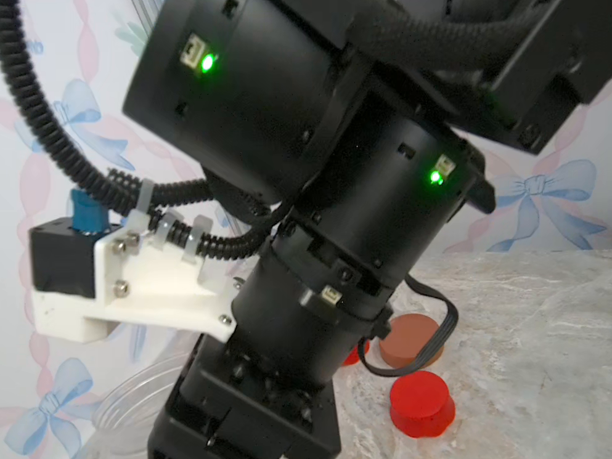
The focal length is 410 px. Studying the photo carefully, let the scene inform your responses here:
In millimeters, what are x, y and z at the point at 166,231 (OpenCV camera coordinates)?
(-59, 1, 173)

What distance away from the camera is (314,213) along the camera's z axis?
16.2 cm

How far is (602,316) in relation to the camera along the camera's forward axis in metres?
0.504

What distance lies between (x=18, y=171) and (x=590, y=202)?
812 millimetres

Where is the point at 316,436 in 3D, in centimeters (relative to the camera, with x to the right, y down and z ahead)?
(0.4, 7.5, 15.1)

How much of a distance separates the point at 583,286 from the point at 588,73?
0.504 meters

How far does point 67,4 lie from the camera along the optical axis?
652mm

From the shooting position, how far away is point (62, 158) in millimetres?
147

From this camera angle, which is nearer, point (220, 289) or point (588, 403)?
point (220, 289)

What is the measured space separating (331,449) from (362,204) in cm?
8.7

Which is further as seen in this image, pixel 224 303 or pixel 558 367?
pixel 558 367

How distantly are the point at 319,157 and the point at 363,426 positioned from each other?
1.349ft

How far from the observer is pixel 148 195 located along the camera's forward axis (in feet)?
0.557

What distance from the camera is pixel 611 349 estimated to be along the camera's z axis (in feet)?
1.520

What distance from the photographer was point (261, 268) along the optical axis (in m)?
0.173

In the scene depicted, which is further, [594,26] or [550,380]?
[550,380]

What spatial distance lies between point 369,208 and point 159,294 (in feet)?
0.319

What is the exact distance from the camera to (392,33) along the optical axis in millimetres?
136

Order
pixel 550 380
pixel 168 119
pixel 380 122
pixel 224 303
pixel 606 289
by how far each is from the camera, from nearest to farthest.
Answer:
pixel 168 119 < pixel 380 122 < pixel 224 303 < pixel 550 380 < pixel 606 289

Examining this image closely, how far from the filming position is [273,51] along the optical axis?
0.428 ft

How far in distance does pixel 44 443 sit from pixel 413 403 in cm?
52.9

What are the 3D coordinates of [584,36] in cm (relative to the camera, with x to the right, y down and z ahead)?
(8.1, -5.2, 13.5)

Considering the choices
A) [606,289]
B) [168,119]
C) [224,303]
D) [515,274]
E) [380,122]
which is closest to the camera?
[168,119]
